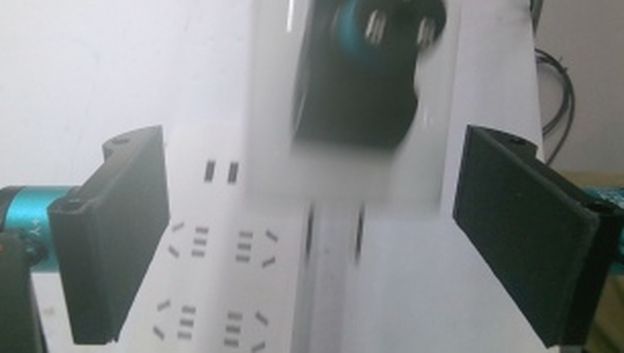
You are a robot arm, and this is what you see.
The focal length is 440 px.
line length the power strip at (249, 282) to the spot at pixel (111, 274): 16 centimetres
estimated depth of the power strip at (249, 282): 23 centimetres
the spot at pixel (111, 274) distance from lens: 8 centimetres
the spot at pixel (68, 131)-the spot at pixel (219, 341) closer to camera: The spot at pixel (219, 341)
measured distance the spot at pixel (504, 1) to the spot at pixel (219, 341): 28 centimetres
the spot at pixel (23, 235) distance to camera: 7 centimetres
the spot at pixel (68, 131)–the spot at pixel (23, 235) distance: 26 centimetres
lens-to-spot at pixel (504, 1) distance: 30 centimetres
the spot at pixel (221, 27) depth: 31 centimetres
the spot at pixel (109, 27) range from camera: 32 centimetres
